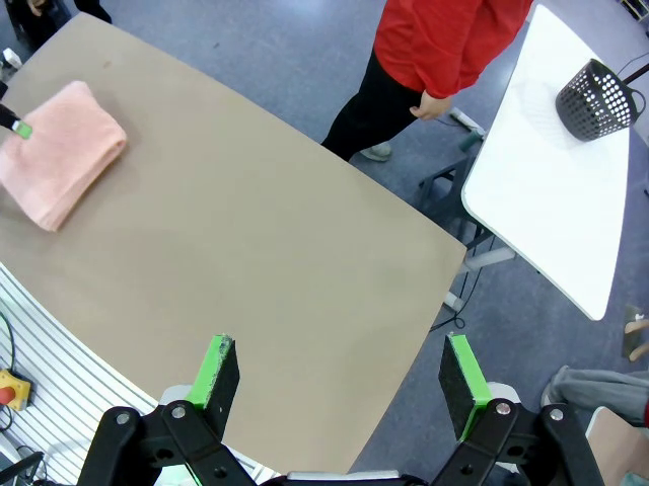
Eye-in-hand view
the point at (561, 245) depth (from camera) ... 86.7 cm
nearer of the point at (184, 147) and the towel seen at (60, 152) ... the towel seen at (60, 152)
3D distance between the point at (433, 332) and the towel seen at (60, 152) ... 165.2 cm
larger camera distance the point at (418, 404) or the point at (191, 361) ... the point at (418, 404)
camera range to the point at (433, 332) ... 170.1 cm
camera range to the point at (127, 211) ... 63.9 cm
